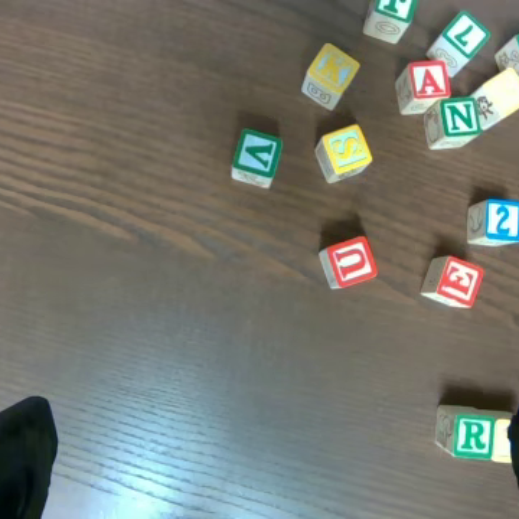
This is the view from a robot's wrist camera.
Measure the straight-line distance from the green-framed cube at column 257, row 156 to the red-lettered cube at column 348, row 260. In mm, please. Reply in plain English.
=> Best guess: 97 mm.
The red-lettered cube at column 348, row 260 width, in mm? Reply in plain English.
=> I'd estimate 36 mm.
